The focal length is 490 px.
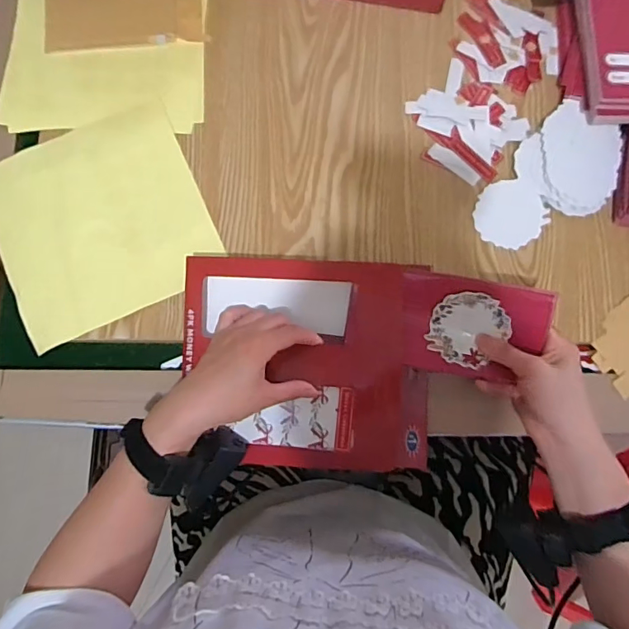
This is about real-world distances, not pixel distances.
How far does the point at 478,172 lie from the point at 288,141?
0.20 m

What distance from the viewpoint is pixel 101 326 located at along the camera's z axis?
0.46 m

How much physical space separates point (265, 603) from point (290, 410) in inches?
6.34

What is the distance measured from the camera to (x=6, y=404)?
450mm

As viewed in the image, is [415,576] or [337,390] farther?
[337,390]

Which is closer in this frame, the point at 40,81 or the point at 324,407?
the point at 324,407

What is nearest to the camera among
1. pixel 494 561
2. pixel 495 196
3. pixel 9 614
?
pixel 9 614

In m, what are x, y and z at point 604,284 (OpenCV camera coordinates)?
(0.278, -0.029, 0.472)

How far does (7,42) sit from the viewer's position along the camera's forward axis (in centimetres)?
51.9

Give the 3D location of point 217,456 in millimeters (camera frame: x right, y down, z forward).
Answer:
(-82, 120, 406)

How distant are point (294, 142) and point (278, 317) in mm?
196

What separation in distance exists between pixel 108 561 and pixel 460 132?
0.50 metres

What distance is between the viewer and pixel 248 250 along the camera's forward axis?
18.93 inches

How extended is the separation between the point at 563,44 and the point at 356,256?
321 millimetres

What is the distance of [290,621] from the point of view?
0.30m

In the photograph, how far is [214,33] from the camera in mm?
527

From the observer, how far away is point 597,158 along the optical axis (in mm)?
488

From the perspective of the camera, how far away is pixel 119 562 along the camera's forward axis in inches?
14.38

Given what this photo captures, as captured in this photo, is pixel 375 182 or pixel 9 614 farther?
pixel 375 182

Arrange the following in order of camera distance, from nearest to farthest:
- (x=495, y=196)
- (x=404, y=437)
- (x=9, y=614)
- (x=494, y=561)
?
(x=9, y=614), (x=404, y=437), (x=495, y=196), (x=494, y=561)

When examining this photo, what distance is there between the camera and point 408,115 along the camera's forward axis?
20.14 inches

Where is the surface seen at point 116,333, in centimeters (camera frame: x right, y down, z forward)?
(-18.7, 1.8, 45.7)

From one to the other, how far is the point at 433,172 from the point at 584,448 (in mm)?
289
